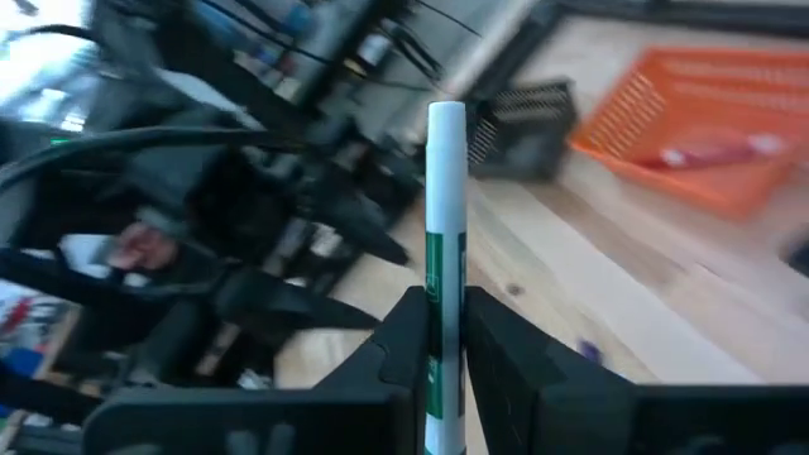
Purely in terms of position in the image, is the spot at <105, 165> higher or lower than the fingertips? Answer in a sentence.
The spot at <105, 165> is higher in the image.
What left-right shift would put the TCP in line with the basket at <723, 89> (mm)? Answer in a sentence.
Lining my fingers up with the basket at <723, 89> takes a sideways move of 252mm to the right.
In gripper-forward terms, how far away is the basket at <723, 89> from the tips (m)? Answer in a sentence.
The forward offset of the basket at <723, 89> from the gripper's fingertips along the tool axis is 0.259m.
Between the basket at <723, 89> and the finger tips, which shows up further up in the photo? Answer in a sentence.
In the photo, the basket at <723, 89> appears further up.
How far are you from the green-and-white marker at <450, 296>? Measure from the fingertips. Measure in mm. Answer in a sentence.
Measured from the fingertips, the green-and-white marker at <450, 296> is 16mm away.
